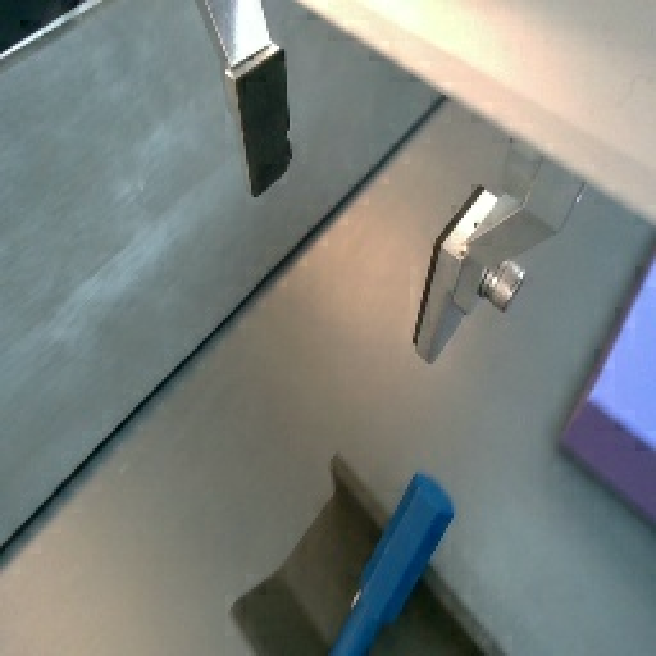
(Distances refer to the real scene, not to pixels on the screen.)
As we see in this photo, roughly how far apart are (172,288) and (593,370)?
0.33 metres

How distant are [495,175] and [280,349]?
0.25 m

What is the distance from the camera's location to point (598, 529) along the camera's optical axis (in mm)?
250

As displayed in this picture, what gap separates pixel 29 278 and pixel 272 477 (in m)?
0.21

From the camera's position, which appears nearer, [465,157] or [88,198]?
[88,198]

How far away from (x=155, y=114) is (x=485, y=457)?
1.051 ft

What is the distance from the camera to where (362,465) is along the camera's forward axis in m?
0.28

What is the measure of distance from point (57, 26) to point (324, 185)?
226 millimetres

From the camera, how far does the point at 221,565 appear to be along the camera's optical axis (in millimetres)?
264

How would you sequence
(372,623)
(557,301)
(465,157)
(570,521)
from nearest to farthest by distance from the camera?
(372,623), (570,521), (557,301), (465,157)

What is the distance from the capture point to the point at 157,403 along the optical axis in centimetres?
32.1

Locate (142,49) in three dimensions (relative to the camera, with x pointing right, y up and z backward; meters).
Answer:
(-0.143, 0.167, -0.317)

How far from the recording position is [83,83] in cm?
30.0

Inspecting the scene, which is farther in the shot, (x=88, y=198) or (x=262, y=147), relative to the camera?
(x=88, y=198)

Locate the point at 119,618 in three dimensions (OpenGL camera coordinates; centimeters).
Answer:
(-13.0, -14.1, -25.5)

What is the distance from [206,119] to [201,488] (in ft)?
0.74

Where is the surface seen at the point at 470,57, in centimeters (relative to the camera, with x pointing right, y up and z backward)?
(2.5, 3.4, -6.7)

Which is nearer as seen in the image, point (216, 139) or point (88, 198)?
point (88, 198)

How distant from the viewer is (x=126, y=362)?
12.24 inches

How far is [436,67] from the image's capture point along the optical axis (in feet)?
0.24

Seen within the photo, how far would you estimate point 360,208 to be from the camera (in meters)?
0.39

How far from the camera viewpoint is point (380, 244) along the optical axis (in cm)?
36.9

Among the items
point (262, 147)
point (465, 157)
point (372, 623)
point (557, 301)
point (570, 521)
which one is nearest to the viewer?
point (262, 147)
